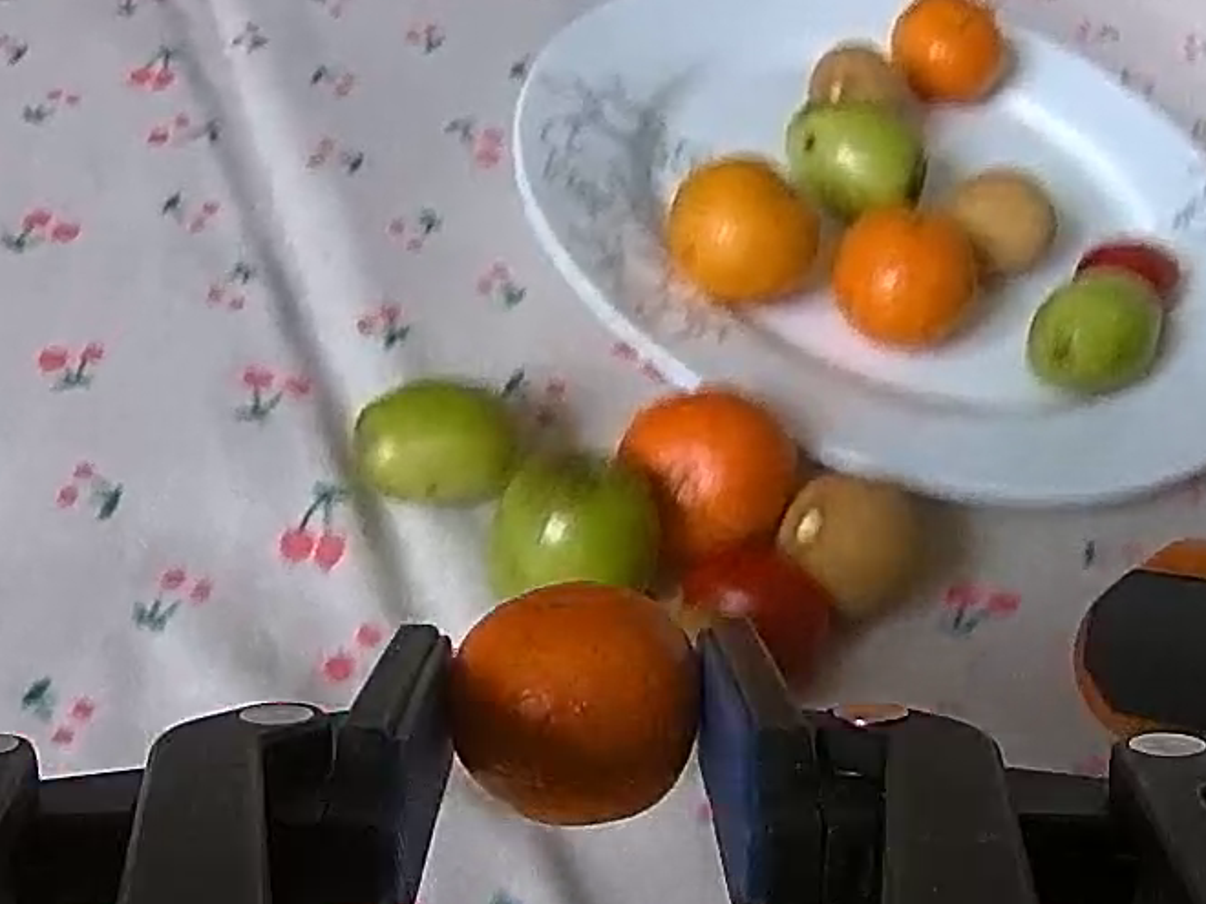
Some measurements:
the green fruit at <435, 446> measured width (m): 0.030
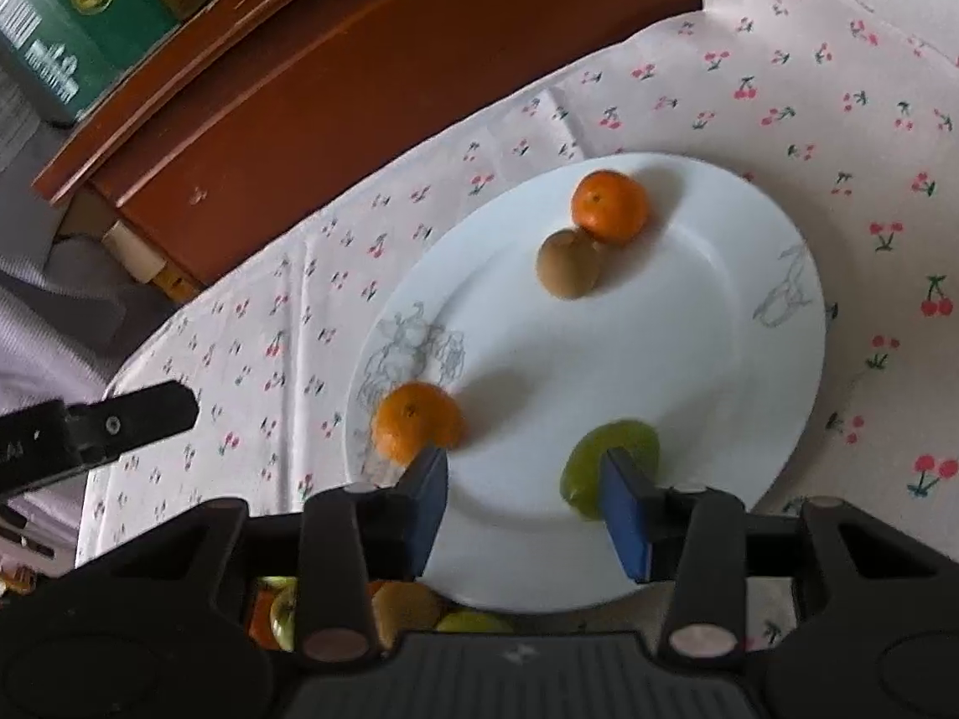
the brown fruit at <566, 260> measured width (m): 0.027
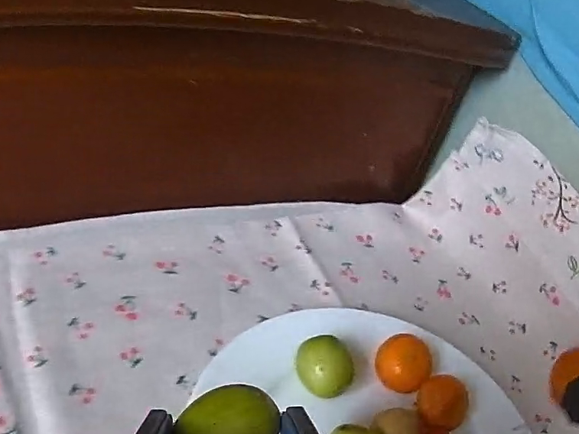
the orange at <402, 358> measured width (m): 0.031
